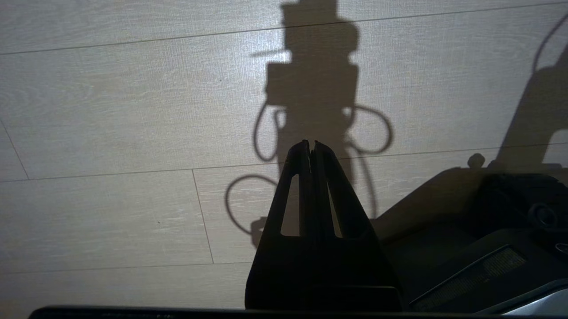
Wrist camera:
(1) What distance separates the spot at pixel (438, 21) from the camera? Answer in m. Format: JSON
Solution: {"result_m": 0.377}
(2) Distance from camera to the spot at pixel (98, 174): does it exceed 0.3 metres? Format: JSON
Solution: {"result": true}
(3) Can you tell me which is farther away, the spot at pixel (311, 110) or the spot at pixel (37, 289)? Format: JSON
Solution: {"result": "spot at pixel (37, 289)"}
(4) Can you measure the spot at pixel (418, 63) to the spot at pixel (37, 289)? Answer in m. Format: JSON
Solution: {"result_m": 0.813}
